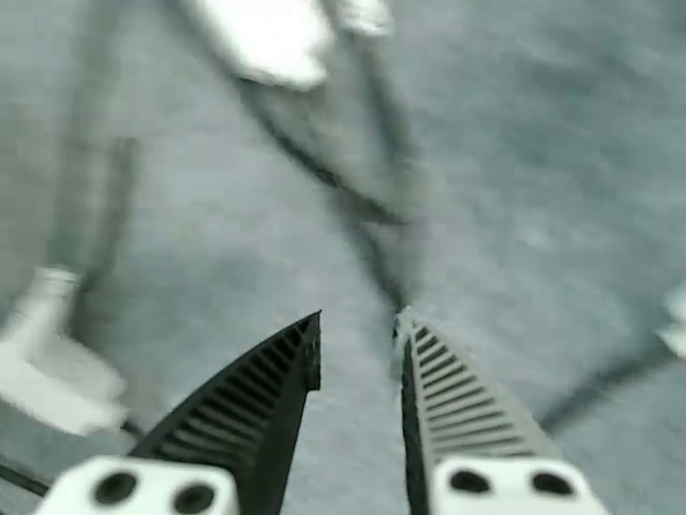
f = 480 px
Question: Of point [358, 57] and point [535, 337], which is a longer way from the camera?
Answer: point [535, 337]

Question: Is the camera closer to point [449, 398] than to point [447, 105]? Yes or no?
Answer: yes

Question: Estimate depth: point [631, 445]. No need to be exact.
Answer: approximately 20 cm

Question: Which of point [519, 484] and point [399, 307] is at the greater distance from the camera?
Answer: point [399, 307]

